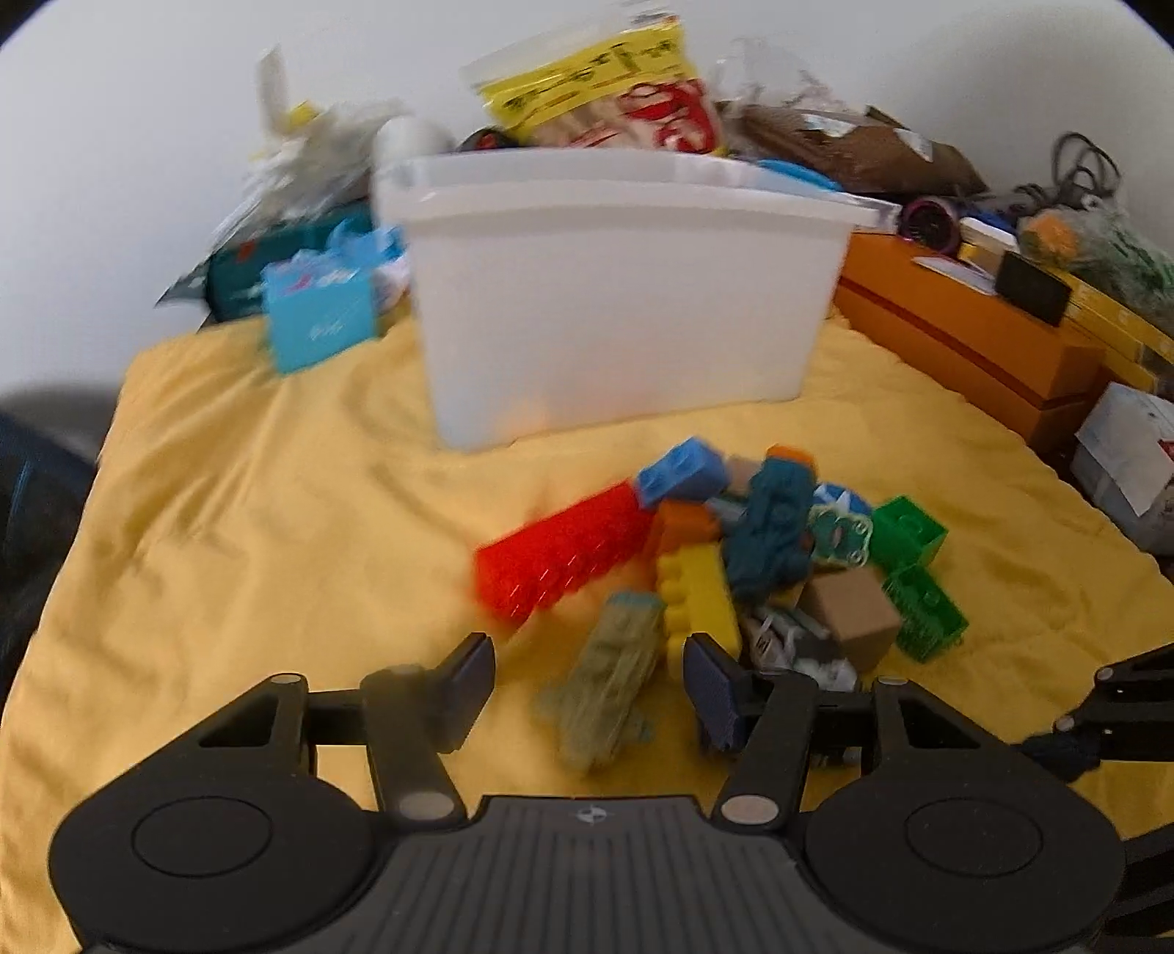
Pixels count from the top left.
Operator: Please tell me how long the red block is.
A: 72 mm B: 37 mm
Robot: A
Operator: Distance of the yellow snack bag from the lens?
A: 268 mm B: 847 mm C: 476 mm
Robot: C
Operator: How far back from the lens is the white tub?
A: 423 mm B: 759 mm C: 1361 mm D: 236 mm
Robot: D
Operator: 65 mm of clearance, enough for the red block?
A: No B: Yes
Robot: B
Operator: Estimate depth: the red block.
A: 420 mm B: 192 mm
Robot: B
